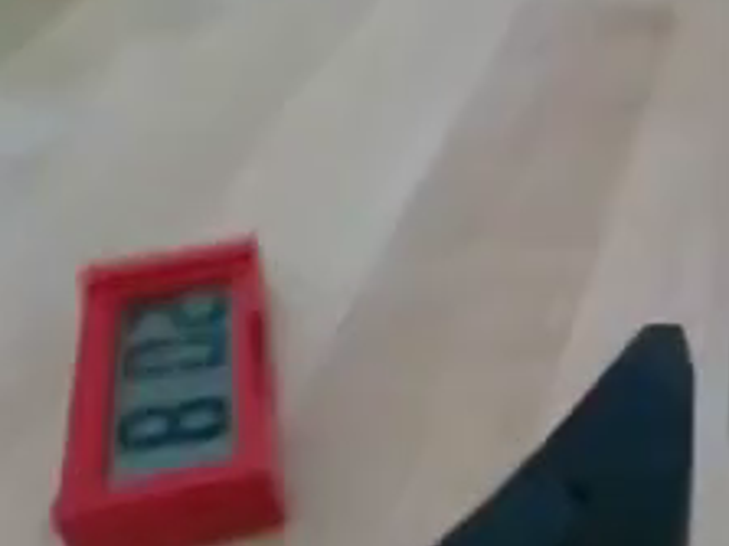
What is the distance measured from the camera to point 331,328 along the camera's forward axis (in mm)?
225

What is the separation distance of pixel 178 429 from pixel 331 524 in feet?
0.102

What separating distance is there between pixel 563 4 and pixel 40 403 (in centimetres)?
17.9

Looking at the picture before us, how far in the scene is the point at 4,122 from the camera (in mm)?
304

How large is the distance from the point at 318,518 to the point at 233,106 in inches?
5.39

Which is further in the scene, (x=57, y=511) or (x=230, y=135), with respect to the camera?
(x=230, y=135)

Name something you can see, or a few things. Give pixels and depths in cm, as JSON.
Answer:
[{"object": "small grey display", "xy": [168, 407], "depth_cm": 20.0}]

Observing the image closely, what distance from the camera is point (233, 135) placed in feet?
0.931

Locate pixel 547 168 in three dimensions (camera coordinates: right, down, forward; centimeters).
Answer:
(4.4, -2.5, 25.2)

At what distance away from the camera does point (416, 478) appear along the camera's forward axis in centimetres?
19.3

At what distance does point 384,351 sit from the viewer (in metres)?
0.218

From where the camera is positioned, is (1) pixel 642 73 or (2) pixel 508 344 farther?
(1) pixel 642 73

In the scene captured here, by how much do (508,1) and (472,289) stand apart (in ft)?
0.410

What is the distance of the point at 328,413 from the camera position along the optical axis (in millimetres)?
209

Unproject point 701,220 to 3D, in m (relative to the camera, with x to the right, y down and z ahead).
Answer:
(0.075, -0.011, 0.229)

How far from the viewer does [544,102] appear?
0.272 meters

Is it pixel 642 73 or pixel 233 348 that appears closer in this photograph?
pixel 233 348

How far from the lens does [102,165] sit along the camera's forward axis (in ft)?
0.927
